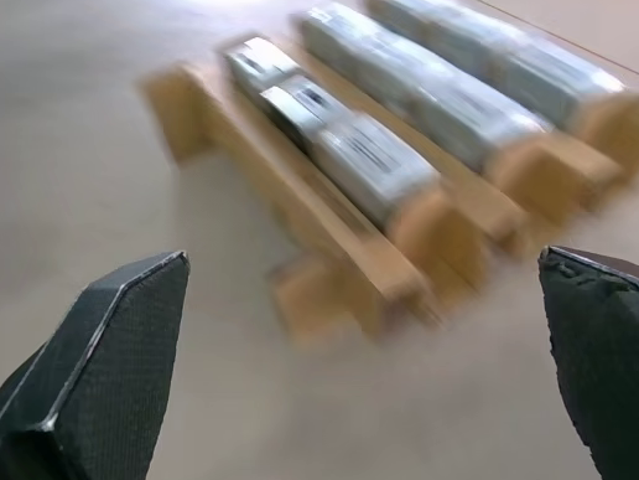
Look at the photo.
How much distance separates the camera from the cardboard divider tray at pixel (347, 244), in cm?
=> About 15.9 cm.
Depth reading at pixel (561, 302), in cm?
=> About 9.0 cm.
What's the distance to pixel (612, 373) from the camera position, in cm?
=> About 7.4 cm.
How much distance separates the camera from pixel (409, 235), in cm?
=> About 16.6 cm.
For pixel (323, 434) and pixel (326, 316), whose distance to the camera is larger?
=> Pixel (326, 316).
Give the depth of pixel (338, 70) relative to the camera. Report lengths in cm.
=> About 23.6 cm.
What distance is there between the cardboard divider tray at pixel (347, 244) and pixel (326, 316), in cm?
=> About 2.9 cm.
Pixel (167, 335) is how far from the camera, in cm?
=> About 8.9 cm.
